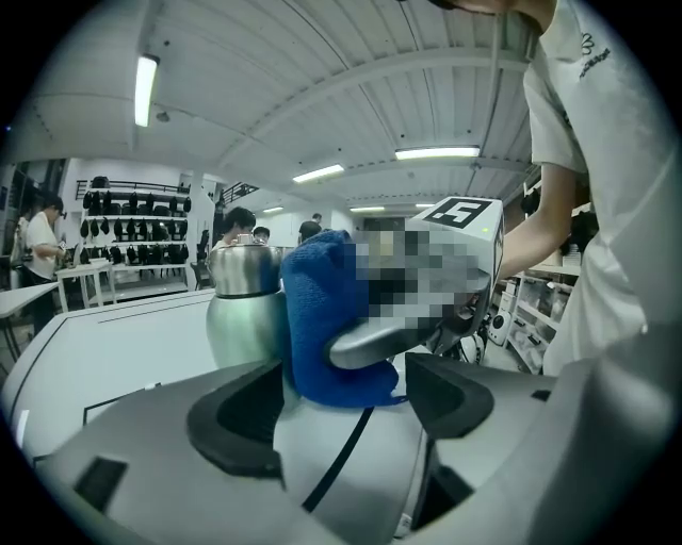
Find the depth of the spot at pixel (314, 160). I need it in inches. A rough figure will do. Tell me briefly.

The depth of the spot at pixel (314, 160) is 111 inches.

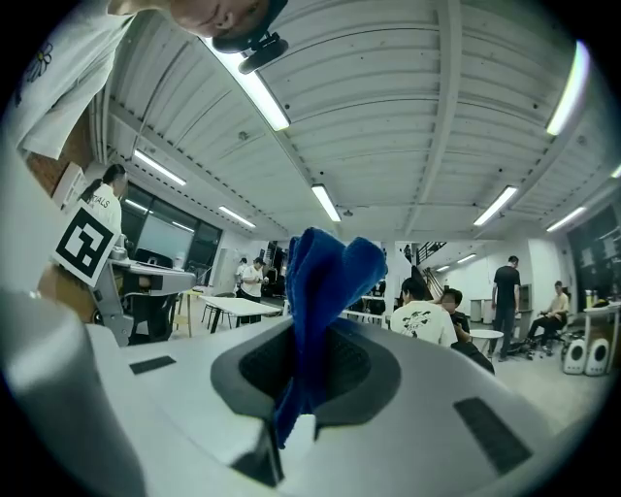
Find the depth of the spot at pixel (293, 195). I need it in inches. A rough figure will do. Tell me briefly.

The depth of the spot at pixel (293, 195) is 115 inches.

